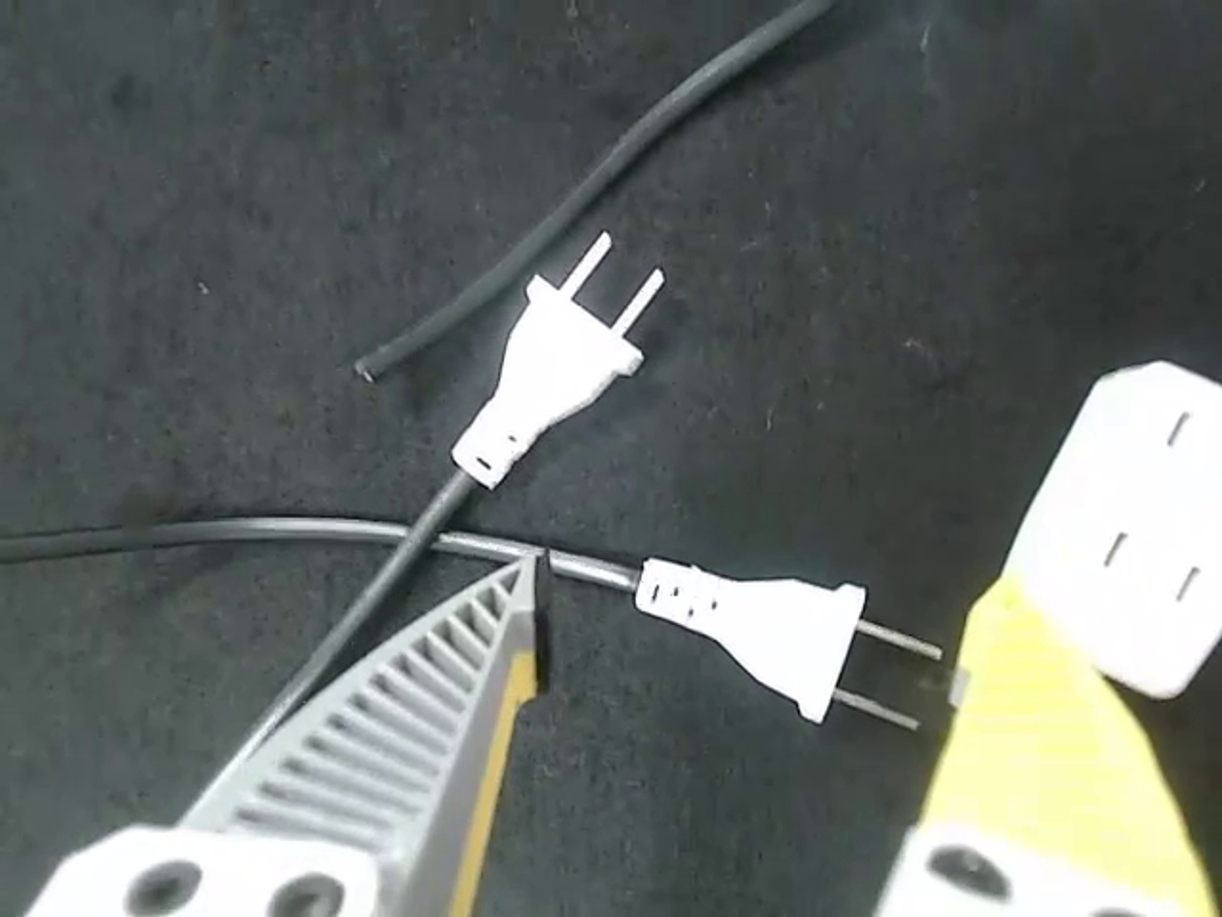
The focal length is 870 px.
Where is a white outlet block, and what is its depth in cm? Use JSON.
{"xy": [1117, 545], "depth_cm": 13.6}
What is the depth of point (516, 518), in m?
0.168
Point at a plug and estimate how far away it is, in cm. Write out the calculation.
Pixel: (562, 354)
Edges: (508, 343), (605, 387)
Size in the image = √((605 - 508)² + (387 - 343)²) = 107 px
Physical size ≈ 2.0 cm
Depth = focal length × physical size / size in the image = 870 × 2.0 / 107 = 16.3 cm
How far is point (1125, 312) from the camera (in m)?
0.158
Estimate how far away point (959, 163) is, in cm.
16.5
